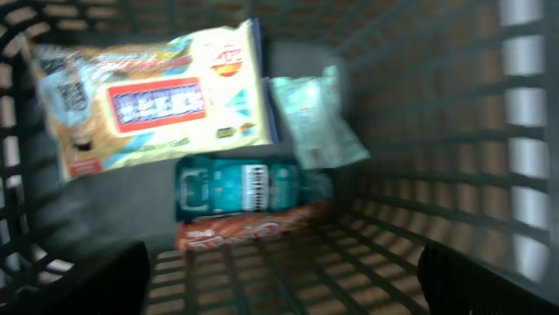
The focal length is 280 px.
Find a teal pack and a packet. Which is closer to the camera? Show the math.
Teal pack: pixel (225, 187), depth ~ 29.9 cm
Packet: pixel (155, 101), depth ~ 26.9 cm
Comparison: 26.9 < 29.9
Closer: packet
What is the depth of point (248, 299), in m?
0.219
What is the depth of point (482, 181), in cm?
22.9
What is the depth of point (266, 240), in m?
0.308
